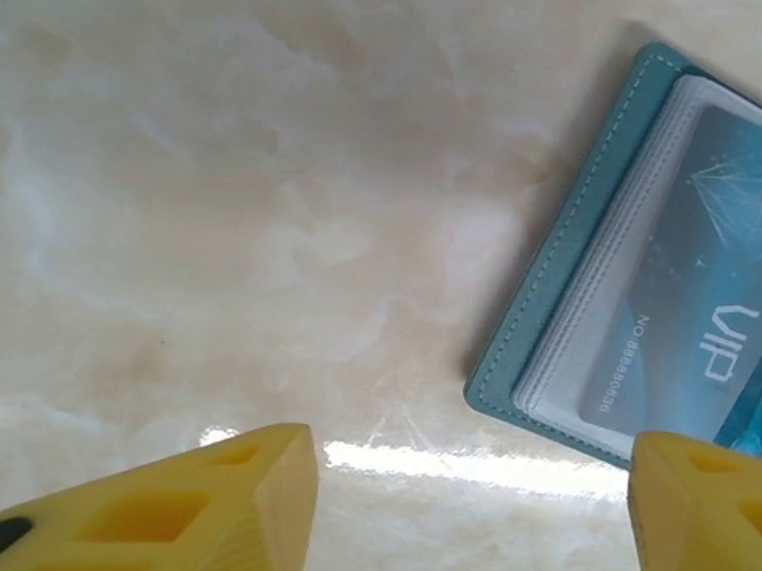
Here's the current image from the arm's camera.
Q1. Counting pixel columns from the left edge, does the blue credit card at pixel (740,287) come before the middle column?
A1. no

Q2. Within the frame, could more equal-width items be lined up side by side to the left of the card holder at pixel (563,238) than to its right?
A2. yes

Q3. If the blue credit card at pixel (740,287) were pushed farther away from the gripper in the camera view, which side of the gripper would it end up on, right or left?
A3. right

